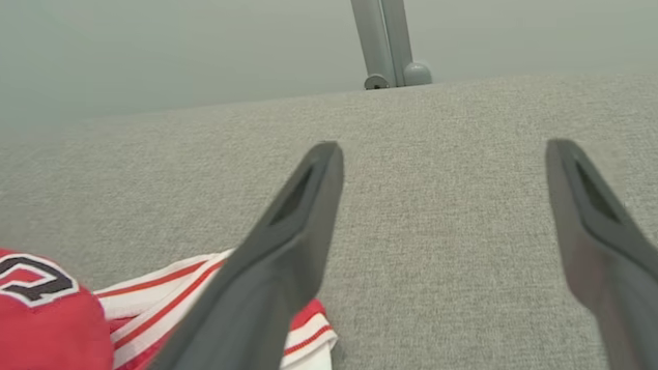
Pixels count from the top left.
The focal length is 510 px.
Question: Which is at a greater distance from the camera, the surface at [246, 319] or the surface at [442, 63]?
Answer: The surface at [442, 63]

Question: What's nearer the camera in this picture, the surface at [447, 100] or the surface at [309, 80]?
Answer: The surface at [447, 100]

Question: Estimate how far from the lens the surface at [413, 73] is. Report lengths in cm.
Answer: 72.4 cm

